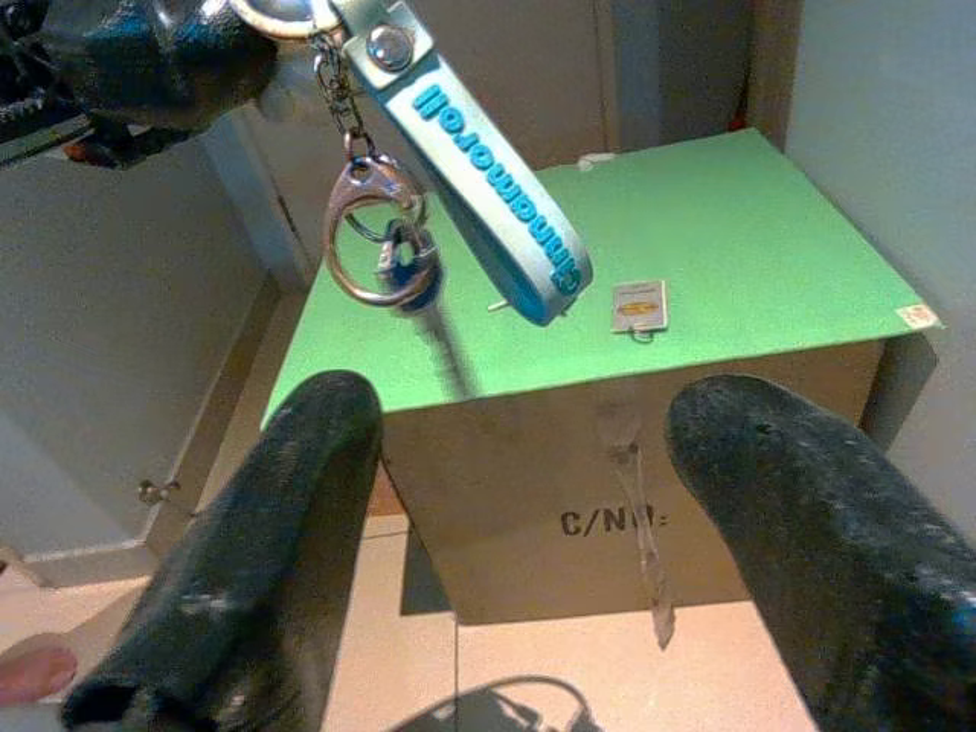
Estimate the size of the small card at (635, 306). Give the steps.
Actual size ~ 4.8 cm
Opposite edges: (613, 306), (665, 306)
Size in the image = 665 - 613 = 52 px
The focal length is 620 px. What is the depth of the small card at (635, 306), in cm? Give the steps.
Distance from the camera = focal length * actual size / size in the image = 620 * 4.8 / 52 = 57.2 cm
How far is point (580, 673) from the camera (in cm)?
80.7
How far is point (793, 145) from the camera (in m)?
0.726
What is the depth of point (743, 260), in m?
0.614
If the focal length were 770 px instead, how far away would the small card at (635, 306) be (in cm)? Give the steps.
Distance from the camera = focal length * actual size / size in the image = 770 * 4.8 / 52 = 71.1 cm
